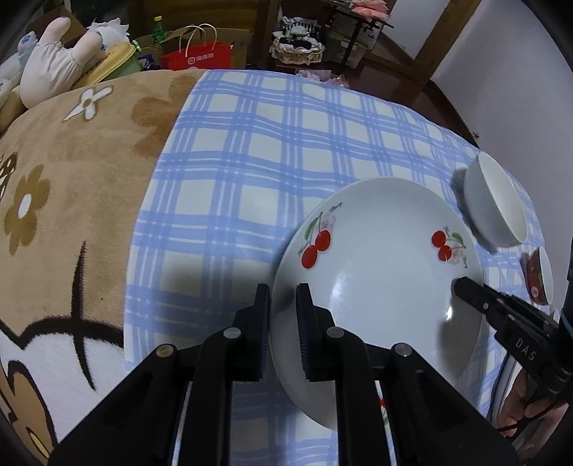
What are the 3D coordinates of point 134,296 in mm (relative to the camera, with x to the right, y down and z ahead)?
(-102, 43, 121)

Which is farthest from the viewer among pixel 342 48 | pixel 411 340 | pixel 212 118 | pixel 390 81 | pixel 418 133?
pixel 390 81

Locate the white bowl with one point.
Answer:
(494, 204)

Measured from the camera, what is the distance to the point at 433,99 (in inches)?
54.10

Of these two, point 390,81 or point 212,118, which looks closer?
point 212,118

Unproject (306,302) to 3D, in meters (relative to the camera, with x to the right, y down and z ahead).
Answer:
(0.011, 0.032, 0.098)

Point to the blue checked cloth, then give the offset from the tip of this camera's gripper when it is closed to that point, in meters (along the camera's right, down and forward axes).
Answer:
(271,151), offset (-0.010, -0.107, 0.054)

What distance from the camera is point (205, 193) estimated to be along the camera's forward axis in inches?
6.19

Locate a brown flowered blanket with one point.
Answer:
(72, 186)

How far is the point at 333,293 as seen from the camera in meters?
0.142

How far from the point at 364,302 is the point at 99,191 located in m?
0.240

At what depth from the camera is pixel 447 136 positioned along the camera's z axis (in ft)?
0.855

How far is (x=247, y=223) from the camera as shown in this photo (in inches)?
6.19

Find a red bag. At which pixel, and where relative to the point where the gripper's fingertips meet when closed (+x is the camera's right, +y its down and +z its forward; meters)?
[195, 59], offset (-0.285, -0.594, 0.373)

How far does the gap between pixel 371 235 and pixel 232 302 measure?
0.108 m

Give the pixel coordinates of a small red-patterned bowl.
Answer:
(537, 276)

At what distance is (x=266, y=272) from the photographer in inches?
5.90

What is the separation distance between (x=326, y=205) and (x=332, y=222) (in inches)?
0.50

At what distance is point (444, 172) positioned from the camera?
227mm

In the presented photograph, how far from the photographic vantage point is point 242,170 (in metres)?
0.169

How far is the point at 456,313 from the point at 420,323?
0.042 metres
